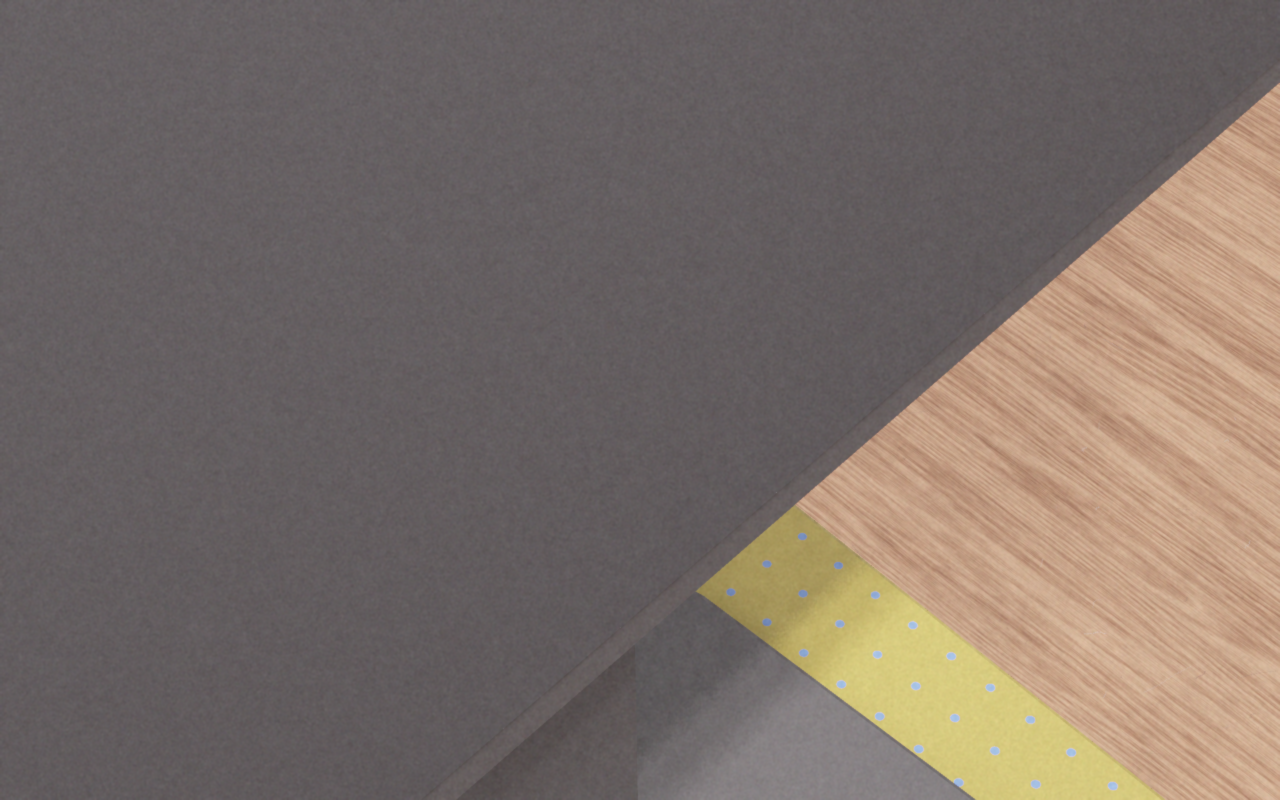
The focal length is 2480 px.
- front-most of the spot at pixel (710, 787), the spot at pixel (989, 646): the spot at pixel (710, 787)
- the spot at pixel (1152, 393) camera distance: 184 cm
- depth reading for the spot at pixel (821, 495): 178 cm
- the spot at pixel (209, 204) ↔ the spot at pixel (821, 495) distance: 146 cm
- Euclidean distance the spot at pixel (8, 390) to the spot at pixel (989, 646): 142 cm
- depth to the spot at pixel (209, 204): 33 cm
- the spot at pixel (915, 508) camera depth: 177 cm
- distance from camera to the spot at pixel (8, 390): 32 cm
